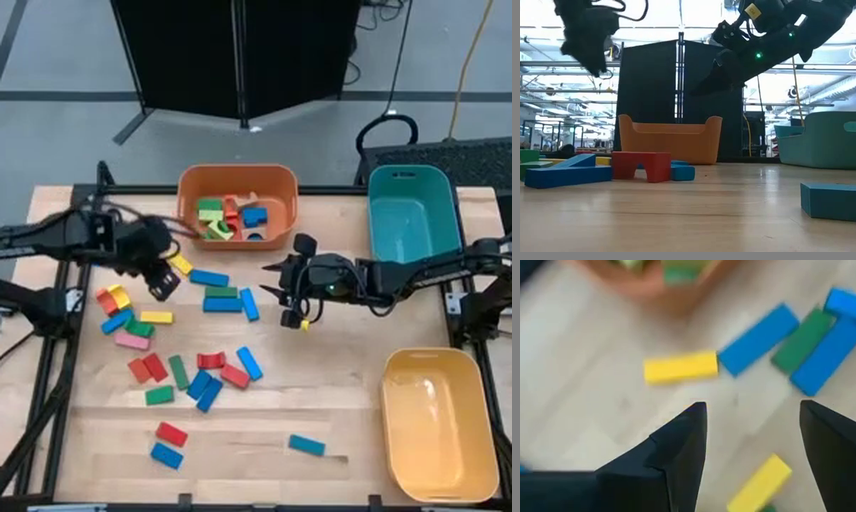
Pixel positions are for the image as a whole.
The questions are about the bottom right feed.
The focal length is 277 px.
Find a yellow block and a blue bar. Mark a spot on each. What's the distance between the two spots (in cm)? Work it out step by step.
Yellow block: at (680, 367), depth: about 28.6 cm
Blue bar: at (759, 339), depth: about 29.0 cm
Difference across the image: about 8.7 cm
Depth difference = 29.0 - 28.6 = 0.4 cm
Distance = sqrt(difference across the image^2 + depth difference^2) = sqrt(8.7^2 + 0.4^2) = 8.7 cm
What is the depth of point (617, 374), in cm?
29.7
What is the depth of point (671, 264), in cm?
28.4
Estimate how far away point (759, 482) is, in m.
0.270
